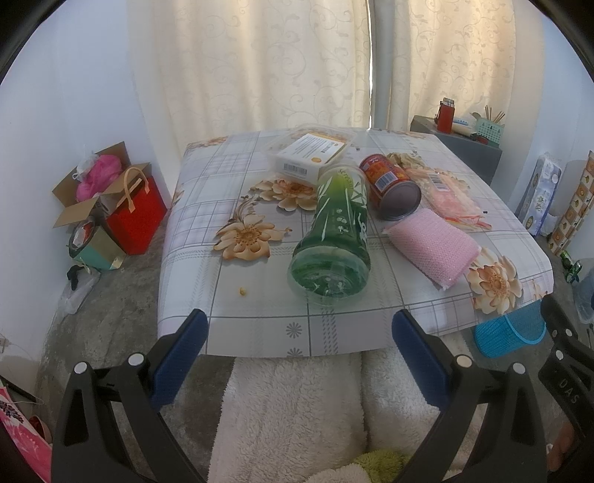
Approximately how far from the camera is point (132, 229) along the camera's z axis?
0.879 metres

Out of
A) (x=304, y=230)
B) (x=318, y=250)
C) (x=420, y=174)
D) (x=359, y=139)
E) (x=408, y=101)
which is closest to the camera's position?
(x=318, y=250)

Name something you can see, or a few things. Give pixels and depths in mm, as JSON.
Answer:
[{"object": "table", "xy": [193, 297], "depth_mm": 227}, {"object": "green bottle", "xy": [336, 238], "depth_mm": 187}, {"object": "red can", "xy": [390, 190], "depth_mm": 275}]

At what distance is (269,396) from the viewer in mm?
175

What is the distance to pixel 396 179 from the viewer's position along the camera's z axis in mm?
276

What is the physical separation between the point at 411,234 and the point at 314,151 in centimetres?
21.7

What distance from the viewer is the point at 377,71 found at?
0.840 m

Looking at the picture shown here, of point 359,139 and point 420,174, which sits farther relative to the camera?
point 359,139

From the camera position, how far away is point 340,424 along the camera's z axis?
6.21 inches

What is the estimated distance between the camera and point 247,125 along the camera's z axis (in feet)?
3.491

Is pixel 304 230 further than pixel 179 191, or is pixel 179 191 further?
pixel 179 191

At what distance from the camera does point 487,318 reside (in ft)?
0.618

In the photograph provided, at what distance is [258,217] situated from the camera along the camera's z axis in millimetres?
314

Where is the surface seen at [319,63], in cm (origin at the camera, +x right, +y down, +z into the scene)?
(10.5, -89.7, 83.1)

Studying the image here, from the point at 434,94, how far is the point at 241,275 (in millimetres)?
1491

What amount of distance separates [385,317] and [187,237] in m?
0.267

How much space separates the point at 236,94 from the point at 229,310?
1.142 metres

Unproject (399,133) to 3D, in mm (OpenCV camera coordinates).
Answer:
(296, -336, 557)
